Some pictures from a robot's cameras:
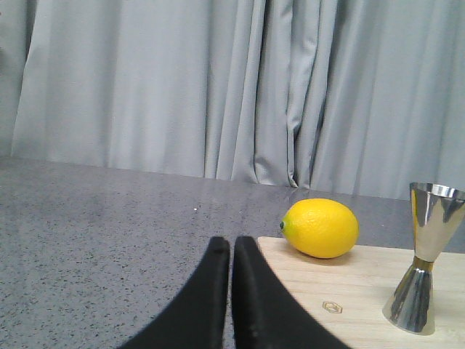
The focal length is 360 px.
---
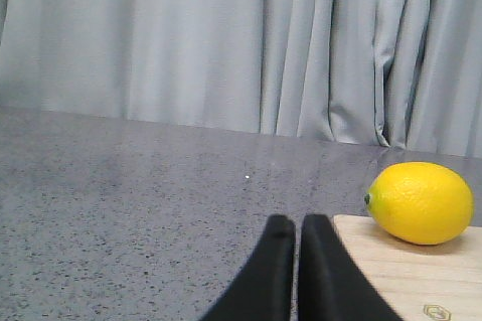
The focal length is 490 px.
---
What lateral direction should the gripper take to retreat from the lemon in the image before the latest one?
Left.
